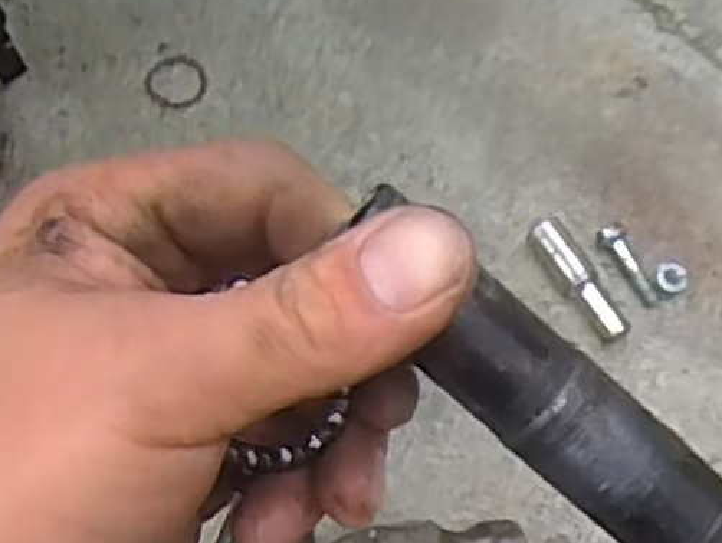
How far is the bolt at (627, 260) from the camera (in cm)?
62.3
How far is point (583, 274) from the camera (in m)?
0.600
